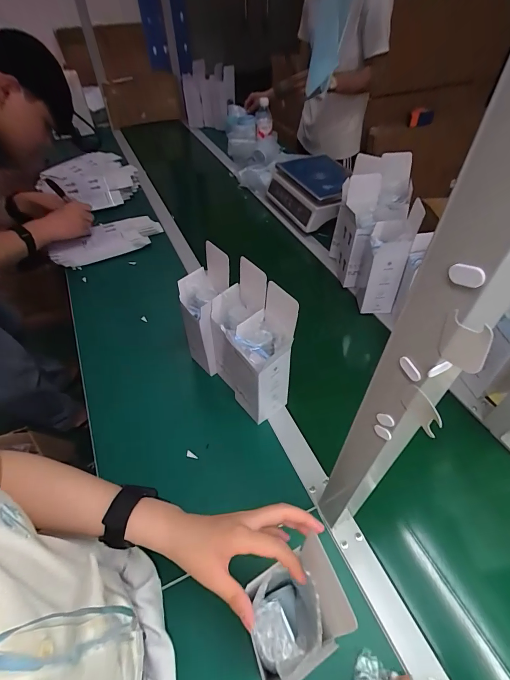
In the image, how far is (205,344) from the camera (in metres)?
0.630

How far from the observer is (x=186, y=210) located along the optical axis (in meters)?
1.366

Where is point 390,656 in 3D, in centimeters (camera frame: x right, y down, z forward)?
(16.2, 37.9, 40.8)

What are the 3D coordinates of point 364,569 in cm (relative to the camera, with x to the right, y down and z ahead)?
(15.2, 31.8, 47.3)

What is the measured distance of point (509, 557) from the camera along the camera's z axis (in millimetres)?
736

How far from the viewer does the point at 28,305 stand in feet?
4.809

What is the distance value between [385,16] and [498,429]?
1.215m

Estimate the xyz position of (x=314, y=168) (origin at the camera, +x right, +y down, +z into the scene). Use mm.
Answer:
(195, -564, 1125)

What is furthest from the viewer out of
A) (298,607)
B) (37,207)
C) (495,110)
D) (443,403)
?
(37,207)

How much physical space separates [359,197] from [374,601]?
726mm

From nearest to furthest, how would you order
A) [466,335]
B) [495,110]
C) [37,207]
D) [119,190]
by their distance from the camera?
[495,110] → [466,335] → [37,207] → [119,190]

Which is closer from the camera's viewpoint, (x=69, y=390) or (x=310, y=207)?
(x=310, y=207)

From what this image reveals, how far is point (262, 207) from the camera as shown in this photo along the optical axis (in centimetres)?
122.4

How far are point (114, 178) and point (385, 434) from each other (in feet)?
4.277

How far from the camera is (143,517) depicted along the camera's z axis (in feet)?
1.105

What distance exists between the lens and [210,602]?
47.4cm

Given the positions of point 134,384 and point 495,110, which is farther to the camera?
point 134,384

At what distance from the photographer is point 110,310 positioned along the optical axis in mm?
928

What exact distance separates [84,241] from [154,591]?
0.868 metres

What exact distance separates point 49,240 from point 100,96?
3.496ft

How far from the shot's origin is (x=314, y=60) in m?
0.473

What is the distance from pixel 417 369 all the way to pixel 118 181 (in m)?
1.291

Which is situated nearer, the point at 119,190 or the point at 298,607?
the point at 298,607
